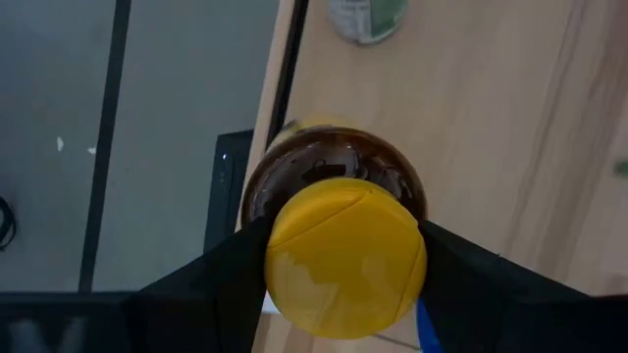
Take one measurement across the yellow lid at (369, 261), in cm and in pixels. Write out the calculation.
Actual size: about 4.3 cm
Opposite edges: (268, 247), (425, 270)
Size in pixels = sqrt((425 - 268)^2 + (270 - 247)^2) = 159 px
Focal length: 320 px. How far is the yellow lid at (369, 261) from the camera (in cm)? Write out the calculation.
Depth = focal length * actual size / size in pixels = 320 * 4.3 / 159 = 8.7 cm
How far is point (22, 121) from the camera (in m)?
1.346
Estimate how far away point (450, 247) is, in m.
0.080
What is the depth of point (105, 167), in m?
1.294
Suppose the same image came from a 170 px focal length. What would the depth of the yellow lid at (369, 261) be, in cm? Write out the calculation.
Depth = focal length * actual size / size in pixels = 170 * 4.3 / 159 = 4.6 cm
